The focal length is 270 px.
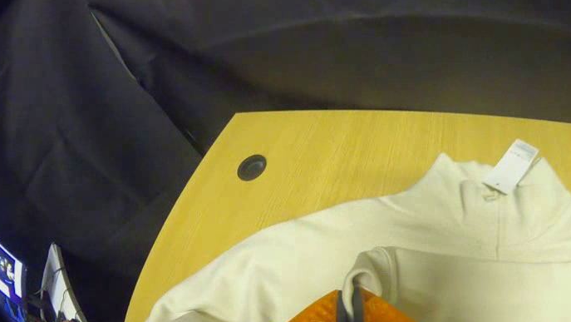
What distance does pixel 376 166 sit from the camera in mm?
343

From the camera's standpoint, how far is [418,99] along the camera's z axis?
1.240 feet

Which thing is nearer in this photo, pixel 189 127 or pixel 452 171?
pixel 452 171

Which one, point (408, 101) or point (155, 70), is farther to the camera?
point (155, 70)

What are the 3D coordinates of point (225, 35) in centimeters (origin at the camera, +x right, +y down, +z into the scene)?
(-12.2, -25.6, 43.1)

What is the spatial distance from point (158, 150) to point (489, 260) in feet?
2.62

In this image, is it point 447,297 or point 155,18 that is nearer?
point 447,297

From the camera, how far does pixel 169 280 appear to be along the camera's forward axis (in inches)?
13.93

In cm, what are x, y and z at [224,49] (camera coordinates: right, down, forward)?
(-12.7, -23.8, 46.4)

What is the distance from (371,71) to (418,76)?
0.239 ft

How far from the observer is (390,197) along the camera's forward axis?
292 mm

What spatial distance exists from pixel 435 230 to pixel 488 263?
72 mm

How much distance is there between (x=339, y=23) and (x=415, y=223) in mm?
316

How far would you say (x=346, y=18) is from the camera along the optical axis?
1.030 feet

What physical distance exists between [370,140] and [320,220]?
0.16 meters

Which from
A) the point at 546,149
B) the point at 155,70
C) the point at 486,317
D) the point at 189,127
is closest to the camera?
the point at 486,317

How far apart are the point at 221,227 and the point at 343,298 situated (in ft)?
0.96

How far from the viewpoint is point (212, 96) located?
62.2cm

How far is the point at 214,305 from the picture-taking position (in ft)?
0.89

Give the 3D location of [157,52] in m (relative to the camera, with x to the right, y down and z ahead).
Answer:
(-0.333, -0.297, 0.554)

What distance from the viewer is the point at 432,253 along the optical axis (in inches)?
8.61

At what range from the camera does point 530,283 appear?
141 millimetres

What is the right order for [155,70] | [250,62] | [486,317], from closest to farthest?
[486,317]
[250,62]
[155,70]
